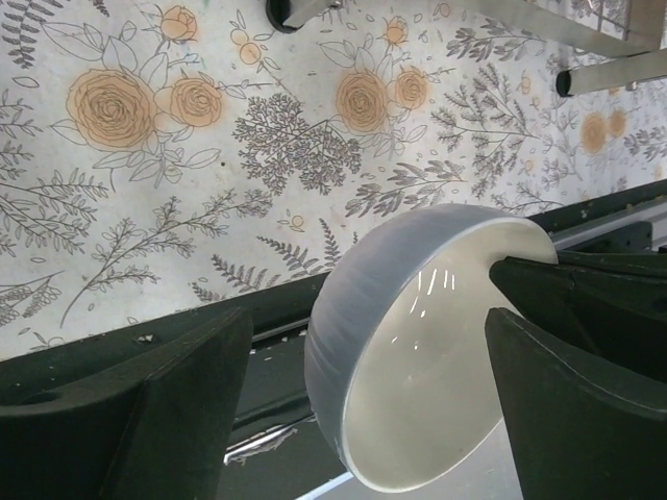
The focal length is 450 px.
Q1. How far is the spot at (498, 324) from me, looking through this camera (millimetres)? Tell me briefly.
A1. Somewhere near 131mm.

Q2. How far is the spot at (439, 72) from me, looking through this camera (millimetres)? Tell me briefly.
A2. Somewhere near 323mm.

Q3. How far is the spot at (626, 113) from me, looking through this camera (millimetres)? Tell me briefly.
A3. Somewhere near 433mm.

Q4. How far is the spot at (548, 341) from me, looking through this camera (millimetres)? Tell me briefly.
A4. Somewhere near 103mm.

Q5. How far is the spot at (269, 108) from me, looking through this camera (millimetres)? Tell me briefly.
A5. Somewhere near 274mm.

Q6. How far is the spot at (429, 272) from me, looking through this camera (millimetres)? Tell me briefly.
A6. Somewhere near 196mm.

Q7. Compute the depth of the spot at (361, 351) in camera coordinates. Answer in millimetres. Tell me briefly.
A7. Its depth is about 130mm.

